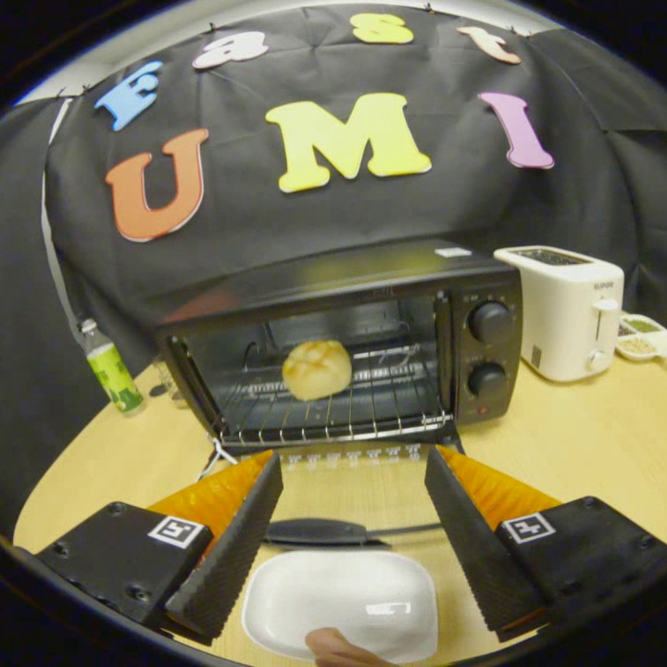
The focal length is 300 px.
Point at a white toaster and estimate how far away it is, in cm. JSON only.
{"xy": [569, 311], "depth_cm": 26.6}
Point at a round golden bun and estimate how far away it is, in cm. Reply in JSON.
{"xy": [316, 369], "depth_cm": 27.6}
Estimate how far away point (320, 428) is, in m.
0.289
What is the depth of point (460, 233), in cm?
58.9
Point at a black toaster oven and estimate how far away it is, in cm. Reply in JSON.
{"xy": [400, 278], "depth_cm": 21.5}
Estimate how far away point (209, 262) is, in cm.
58.8
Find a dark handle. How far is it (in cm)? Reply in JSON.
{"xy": [316, 531], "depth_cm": 17.6}
